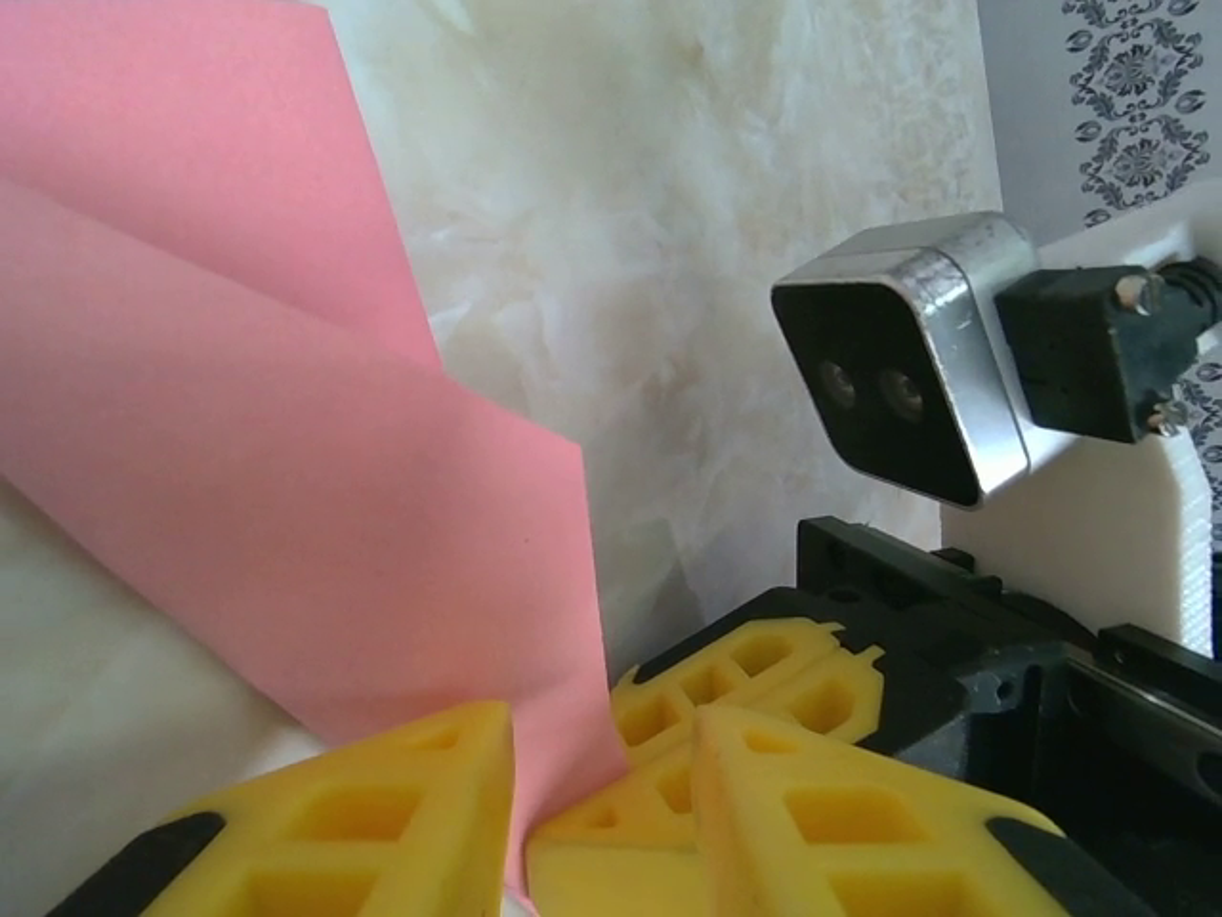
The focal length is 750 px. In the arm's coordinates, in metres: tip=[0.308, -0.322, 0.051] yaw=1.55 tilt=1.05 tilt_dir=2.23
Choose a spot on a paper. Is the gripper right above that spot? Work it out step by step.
Paper: at (231, 411)
Where the gripper would land: (421, 704)
Gap right in the image: about -0.036 m
Gap up in the image: about 0.038 m
Image right, in the arm's axes = (cos(yaw), sin(yaw)) = (cos(1.55), sin(1.55)) = (0.021, 1.000)
Image up, in the arm's axes = (-sin(yaw), cos(yaw)) = (-1.000, 0.021)
Move = gap right * image right + gap up * image up = -0.036 * (0.021, 1.000) + 0.038 * (-1.000, 0.021) = (-0.039, -0.035) m
New position = tip + move = (0.308, -0.322) + (-0.039, -0.035) = (0.269, -0.357) m
Distance to move = sqrt((-0.039)^2 + (-0.035)^2) = 0.052 m
Lined up (within 0.02 m)? 0.052 >= 0.02, so no
